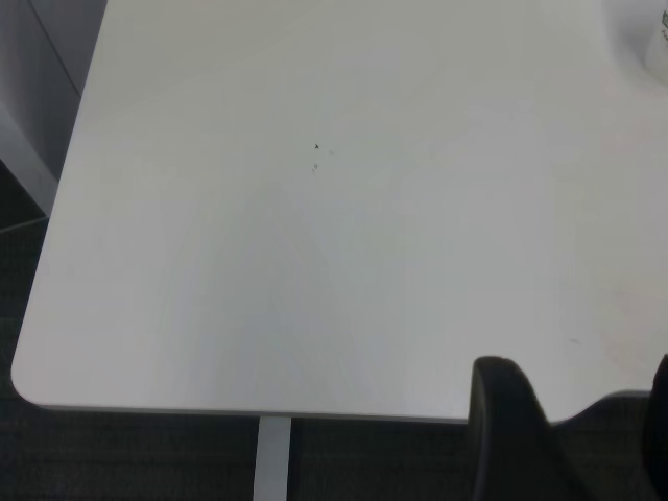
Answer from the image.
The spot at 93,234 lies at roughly 0.54 metres from the camera.
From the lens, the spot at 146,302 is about 0.51 metres away.
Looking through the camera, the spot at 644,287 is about 0.51 metres away.
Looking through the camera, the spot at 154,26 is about 0.64 metres away.
